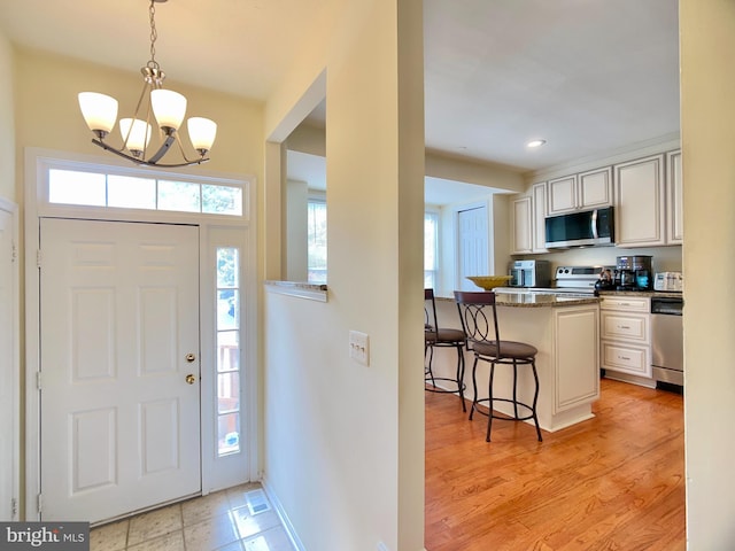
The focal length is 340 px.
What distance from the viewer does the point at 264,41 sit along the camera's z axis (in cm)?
191

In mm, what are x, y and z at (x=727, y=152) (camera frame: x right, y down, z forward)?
(462, -158, 437)

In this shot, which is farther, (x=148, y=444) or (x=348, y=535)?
(x=148, y=444)

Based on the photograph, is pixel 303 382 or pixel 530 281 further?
pixel 530 281

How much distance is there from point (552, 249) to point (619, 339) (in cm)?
148

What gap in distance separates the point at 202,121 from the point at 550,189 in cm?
459

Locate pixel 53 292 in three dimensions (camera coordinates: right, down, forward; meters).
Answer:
(-1.91, 0.10, 2.07)

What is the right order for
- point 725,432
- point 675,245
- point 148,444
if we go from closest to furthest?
point 725,432 < point 148,444 < point 675,245

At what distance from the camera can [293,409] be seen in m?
2.02

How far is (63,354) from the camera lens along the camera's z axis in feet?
6.88

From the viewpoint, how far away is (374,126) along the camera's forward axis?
1.23m

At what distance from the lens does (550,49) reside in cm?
218

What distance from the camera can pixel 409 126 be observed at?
1112mm

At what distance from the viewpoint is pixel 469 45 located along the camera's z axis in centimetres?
211

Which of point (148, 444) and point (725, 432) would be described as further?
point (148, 444)

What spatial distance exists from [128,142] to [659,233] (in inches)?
190

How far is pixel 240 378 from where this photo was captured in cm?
258

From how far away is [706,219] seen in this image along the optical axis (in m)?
0.46

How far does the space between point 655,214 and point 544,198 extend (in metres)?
1.30

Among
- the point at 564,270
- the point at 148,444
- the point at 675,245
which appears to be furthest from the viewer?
the point at 564,270

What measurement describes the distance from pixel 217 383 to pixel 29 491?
1121 mm

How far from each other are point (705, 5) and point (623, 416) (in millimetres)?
3403

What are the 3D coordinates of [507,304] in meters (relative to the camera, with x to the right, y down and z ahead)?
(1.02, 0.21, 2.50)
